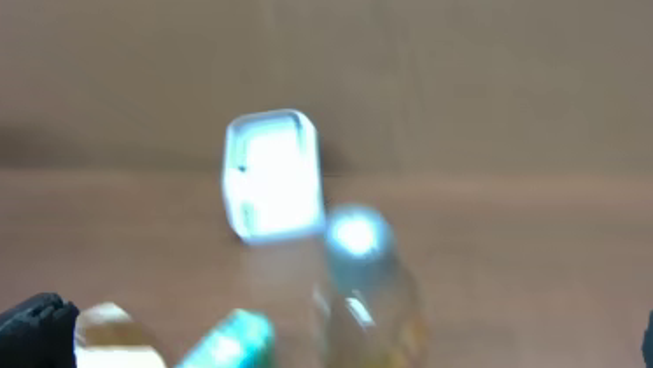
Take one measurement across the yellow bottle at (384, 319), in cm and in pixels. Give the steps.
Physical size ≈ 4.5 cm
Edges: (323, 326), (421, 316)
Apparent size = sqrt((421 - 323)^2 + (326 - 316)^2) = 99 px
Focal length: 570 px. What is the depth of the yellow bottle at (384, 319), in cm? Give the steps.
Distance from the camera = focal length * physical size / apparent size = 570 * 4.5 / 99 = 25.9 cm
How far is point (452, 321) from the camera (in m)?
0.427
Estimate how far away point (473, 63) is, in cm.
61.3
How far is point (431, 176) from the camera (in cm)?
67.4
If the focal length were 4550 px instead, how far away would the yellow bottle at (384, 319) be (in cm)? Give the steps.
Distance from the camera = focal length * physical size / apparent size = 4550 * 4.5 / 99 = 206.8 cm
